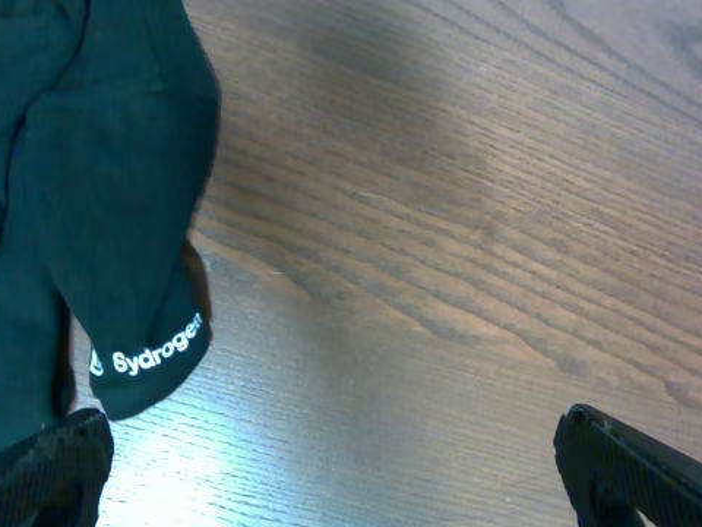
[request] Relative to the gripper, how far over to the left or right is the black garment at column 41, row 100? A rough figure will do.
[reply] left by 148 millimeters
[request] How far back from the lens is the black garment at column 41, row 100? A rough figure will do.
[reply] roughly 237 millimeters
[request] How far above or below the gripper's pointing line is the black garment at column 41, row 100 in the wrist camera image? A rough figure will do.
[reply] up by 42 millimeters
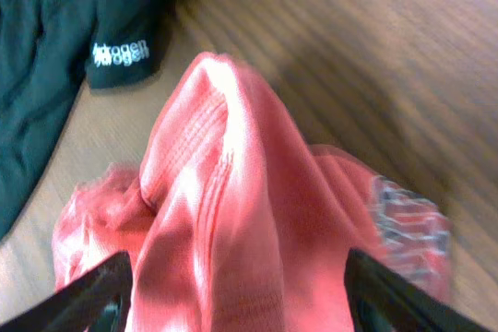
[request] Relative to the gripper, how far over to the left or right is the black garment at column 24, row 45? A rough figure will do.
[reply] left by 205 millimeters
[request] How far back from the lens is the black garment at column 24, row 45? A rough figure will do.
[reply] roughly 285 millimeters
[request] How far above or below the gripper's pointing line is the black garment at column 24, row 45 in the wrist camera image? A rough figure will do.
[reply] up by 57 millimeters
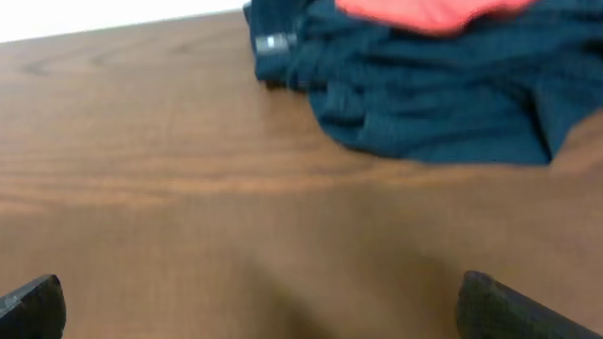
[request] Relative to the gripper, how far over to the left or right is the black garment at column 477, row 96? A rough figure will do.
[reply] right by 164 millimeters
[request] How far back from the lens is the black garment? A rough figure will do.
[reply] roughly 298 millimeters
